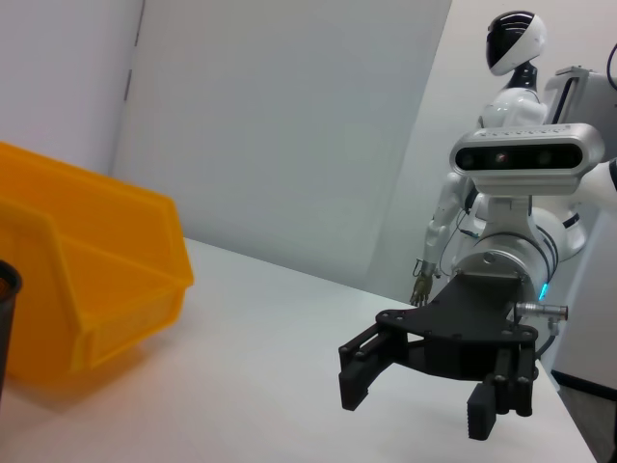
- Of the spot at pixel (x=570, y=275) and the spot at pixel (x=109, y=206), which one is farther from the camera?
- The more distant is the spot at pixel (x=570, y=275).
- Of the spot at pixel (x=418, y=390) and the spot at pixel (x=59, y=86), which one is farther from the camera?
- The more distant is the spot at pixel (x=59, y=86).
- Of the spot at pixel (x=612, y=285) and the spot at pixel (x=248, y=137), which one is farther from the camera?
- The more distant is the spot at pixel (x=612, y=285).
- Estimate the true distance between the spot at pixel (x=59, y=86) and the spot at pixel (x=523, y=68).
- Looks like 175.2 cm.
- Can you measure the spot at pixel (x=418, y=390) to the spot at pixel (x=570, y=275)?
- Roughly 160.8 cm.
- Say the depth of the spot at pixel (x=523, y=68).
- 201.7 cm or so.
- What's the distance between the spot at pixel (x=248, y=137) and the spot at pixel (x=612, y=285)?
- I get 231.7 cm.
